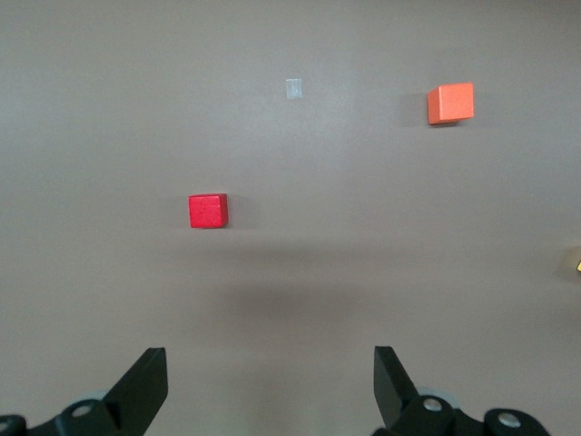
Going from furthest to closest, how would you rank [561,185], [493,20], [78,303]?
[78,303]
[561,185]
[493,20]

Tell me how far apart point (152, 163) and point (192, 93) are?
13.2 centimetres

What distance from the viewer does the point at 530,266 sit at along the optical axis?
23.12 inches

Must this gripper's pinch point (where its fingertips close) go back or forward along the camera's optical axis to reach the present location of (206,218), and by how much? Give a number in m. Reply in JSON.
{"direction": "forward", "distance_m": 0.382}

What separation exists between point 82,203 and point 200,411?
0.425 m

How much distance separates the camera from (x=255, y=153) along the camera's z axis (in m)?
0.569

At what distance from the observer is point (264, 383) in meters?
0.628

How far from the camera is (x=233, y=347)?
619 mm

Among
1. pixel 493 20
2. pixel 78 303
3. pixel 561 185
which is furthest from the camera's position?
pixel 78 303

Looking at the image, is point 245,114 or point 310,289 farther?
point 310,289

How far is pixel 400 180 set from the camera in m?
0.571

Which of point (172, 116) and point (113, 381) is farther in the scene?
point (113, 381)

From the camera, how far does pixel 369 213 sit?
1.902 feet

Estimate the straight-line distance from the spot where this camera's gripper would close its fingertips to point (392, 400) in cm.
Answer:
6.2

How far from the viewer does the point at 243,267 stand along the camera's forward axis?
23.54 inches

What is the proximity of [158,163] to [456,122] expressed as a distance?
1.588 ft

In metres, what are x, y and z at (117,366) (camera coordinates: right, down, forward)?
(-0.317, 0.261, 0.630)

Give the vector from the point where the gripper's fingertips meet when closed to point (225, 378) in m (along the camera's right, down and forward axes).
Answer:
(-0.111, 0.218, 0.464)

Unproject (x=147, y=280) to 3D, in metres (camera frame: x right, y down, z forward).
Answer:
(-0.251, 0.100, 0.605)

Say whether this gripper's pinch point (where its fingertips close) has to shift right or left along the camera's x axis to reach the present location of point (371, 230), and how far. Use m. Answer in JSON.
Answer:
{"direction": "right", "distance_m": 0.140}

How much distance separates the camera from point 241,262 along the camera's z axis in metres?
0.597

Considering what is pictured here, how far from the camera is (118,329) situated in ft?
2.031

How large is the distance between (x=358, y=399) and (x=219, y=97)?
1.874ft

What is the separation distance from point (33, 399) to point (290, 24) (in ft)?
2.606

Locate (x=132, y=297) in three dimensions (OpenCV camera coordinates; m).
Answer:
(-0.281, 0.131, 0.610)

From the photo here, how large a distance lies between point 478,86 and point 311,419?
0.633 meters
